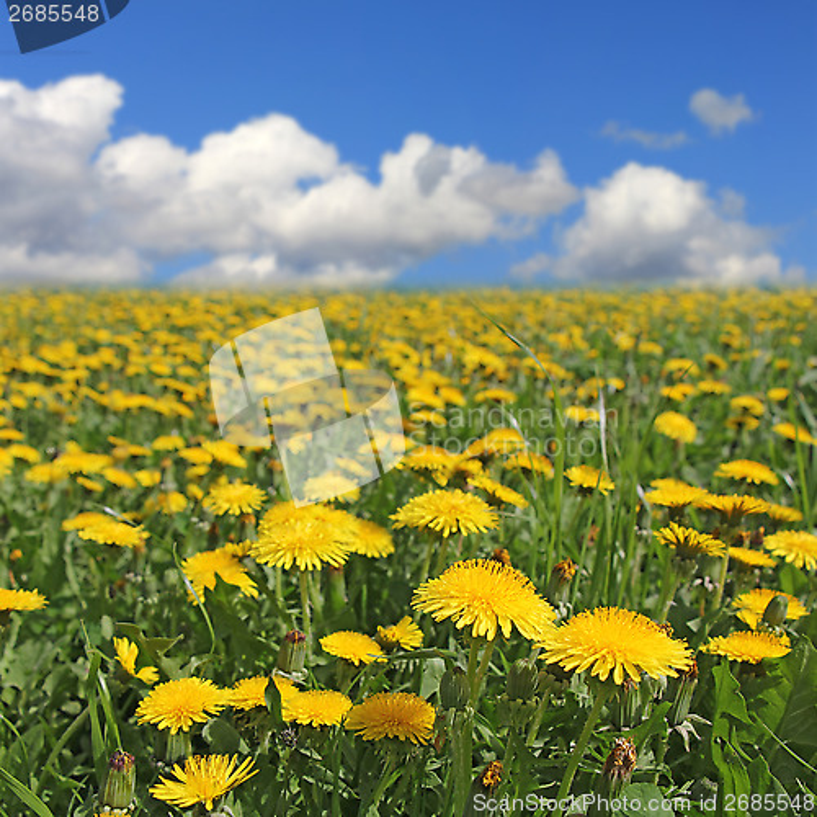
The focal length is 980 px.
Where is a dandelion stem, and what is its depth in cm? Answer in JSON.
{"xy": [306, 607], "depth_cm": 37.9}
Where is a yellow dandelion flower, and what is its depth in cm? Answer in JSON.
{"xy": [616, 646], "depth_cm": 28.1}
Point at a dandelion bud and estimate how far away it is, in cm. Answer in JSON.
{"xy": [120, 781], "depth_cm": 30.6}
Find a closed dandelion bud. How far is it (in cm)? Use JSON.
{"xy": [683, 693], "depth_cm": 33.9}
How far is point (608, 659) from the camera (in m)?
0.279
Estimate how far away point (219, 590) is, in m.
0.391
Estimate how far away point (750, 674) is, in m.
0.362
